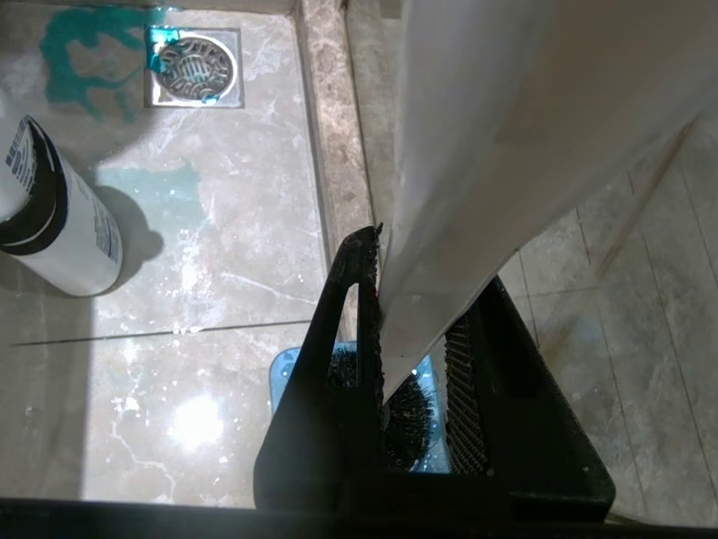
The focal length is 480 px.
(1) What's the straight distance from the point at 95,361 over to the point at 627,293, in cm? No need to be exact. Reply in plain English.
Solution: About 55 cm apart.
(2) What's the depth of the floor drain at pixel 194,67 in this frame, in cm? No need to be exact. Reply in plain English.
Solution: I'd estimate 53 cm.
(3) What's the length of the vector from the floor drain at pixel 194,67 to the point at 179,198, in cm? No need to be exact. Reply in plain English.
Solution: Estimated: 16 cm.
(4) Where along the depth axis is the point at 627,293, counting from the camera, in cm? No need to be exact. Reply in plain English.
Solution: Estimated at 53 cm.
